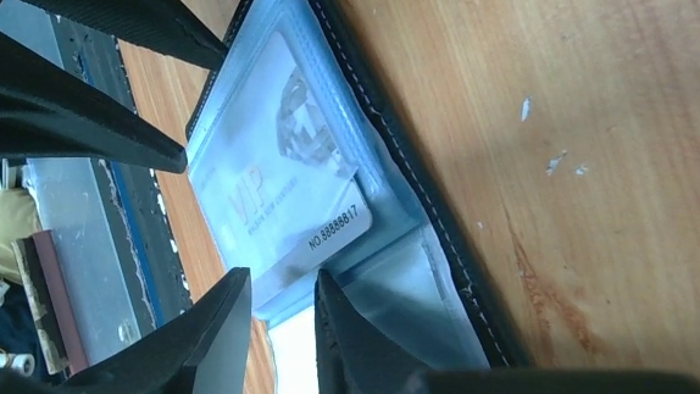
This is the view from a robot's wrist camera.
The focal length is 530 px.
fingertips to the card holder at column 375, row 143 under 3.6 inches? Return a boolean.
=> true
